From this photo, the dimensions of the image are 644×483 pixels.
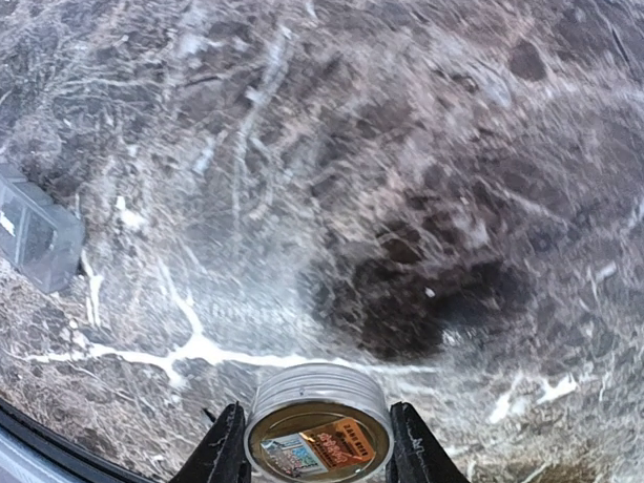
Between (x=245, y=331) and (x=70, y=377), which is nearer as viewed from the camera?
(x=245, y=331)

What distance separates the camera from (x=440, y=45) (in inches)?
4.43

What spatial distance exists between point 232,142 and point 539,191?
11.7 cm

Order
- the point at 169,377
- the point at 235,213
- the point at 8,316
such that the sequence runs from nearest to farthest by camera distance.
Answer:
the point at 235,213 < the point at 169,377 < the point at 8,316

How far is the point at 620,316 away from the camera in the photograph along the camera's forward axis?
0.116 m

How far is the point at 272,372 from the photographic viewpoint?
5.75 inches

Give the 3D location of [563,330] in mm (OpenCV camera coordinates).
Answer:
(99, 36, 122)

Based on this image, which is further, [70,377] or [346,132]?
[70,377]

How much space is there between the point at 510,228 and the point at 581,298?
46mm

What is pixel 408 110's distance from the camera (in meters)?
0.119

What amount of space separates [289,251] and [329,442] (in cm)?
7.2

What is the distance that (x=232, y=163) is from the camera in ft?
0.437

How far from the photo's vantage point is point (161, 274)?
148 millimetres

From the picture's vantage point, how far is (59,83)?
5.58 inches

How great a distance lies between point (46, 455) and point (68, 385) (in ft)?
0.395

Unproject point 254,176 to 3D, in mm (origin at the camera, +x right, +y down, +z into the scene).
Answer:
(-25, -24, 133)

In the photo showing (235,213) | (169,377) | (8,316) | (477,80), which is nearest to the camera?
(477,80)

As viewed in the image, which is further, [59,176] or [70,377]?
[70,377]

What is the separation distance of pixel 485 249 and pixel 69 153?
0.637ft

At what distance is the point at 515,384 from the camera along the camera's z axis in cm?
12.9

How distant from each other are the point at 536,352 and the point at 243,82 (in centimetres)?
15.9

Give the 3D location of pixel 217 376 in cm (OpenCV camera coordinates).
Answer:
(-4.7, 6.2, 15.2)

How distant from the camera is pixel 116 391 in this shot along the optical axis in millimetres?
168
